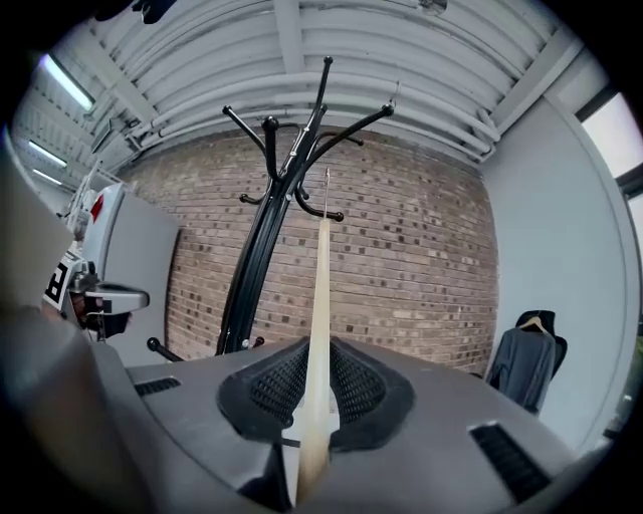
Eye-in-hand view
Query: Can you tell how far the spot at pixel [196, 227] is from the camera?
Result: Roughly 93.1 cm
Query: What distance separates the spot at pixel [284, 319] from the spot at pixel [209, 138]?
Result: Roughly 186.8 cm
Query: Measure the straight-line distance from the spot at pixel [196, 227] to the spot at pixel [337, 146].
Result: Roughly 124.6 cm
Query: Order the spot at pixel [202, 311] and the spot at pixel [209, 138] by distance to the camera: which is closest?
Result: The spot at pixel [202, 311]
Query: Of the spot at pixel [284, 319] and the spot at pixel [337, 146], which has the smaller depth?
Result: The spot at pixel [284, 319]
